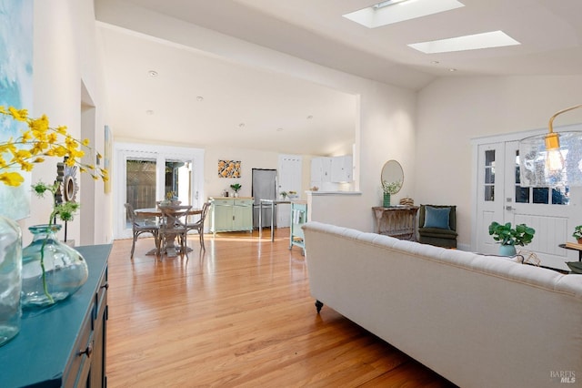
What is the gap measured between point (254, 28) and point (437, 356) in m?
4.17

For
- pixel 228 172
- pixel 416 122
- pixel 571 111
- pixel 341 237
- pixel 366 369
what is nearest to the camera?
pixel 366 369

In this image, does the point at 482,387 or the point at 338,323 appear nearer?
the point at 482,387

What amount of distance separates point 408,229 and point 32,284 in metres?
6.28

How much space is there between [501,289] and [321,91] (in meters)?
5.26

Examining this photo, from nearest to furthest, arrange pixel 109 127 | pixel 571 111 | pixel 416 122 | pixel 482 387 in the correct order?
1. pixel 482 387
2. pixel 571 111
3. pixel 109 127
4. pixel 416 122

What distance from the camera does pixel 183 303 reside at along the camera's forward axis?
10.2ft

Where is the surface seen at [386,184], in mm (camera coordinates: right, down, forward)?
(1884, -189, 6117)

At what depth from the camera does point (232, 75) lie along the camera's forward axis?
5273 mm

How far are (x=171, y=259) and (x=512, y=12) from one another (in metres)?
5.19

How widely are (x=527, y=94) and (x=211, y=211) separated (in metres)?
6.73

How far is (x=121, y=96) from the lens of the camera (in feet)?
17.9

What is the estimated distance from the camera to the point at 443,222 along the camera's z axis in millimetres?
5742

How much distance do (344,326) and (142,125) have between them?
5812 mm

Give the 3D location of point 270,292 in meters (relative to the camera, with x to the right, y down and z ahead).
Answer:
(-0.23, 1.11, 3.46)

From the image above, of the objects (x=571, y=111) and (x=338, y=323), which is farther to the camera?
(x=571, y=111)

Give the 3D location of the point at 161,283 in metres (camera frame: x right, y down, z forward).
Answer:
(-1.56, 1.08, 3.71)

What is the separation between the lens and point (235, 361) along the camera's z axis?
2113 millimetres

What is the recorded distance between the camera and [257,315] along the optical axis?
2842mm

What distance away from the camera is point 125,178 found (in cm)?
686

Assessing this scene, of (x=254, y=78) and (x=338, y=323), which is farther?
(x=254, y=78)

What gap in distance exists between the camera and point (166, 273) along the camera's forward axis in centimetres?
411

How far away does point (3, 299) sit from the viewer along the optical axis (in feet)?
2.17
